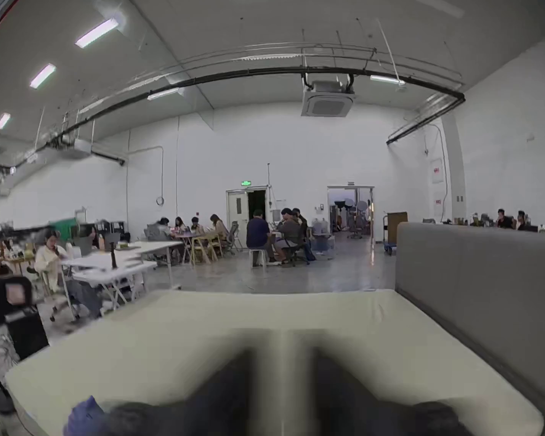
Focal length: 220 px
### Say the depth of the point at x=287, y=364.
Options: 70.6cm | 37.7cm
70.6cm

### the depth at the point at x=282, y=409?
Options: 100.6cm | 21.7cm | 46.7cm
46.7cm

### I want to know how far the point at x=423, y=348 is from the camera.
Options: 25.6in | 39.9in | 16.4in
25.6in

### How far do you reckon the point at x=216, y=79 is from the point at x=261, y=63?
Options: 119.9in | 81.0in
81.0in

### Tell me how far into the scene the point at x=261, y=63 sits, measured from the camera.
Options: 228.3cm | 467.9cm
467.9cm

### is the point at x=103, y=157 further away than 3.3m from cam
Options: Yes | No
Yes

